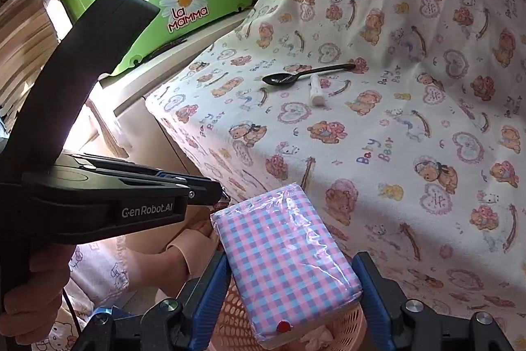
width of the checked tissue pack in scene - 0.048 m
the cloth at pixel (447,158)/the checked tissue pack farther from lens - the cloth
